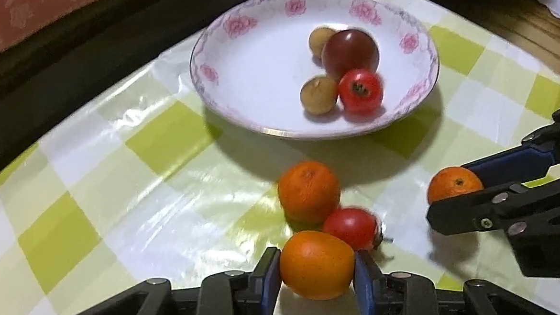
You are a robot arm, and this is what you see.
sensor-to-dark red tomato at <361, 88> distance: 217 mm
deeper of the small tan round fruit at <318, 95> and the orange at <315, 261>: The small tan round fruit
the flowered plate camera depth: 275 mm
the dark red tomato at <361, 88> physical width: 29 mm
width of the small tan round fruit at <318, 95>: 25 mm
